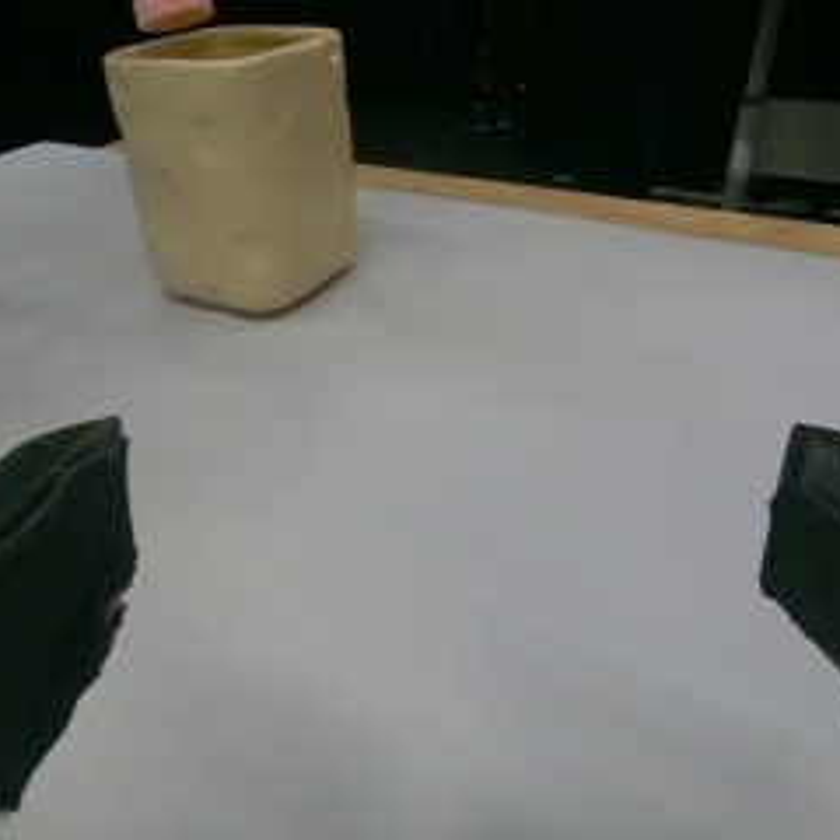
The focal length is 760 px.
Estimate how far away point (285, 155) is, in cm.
31.4
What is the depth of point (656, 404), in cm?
27.6
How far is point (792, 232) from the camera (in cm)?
43.4
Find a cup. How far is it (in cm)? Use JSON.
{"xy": [229, 92], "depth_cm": 29.0}
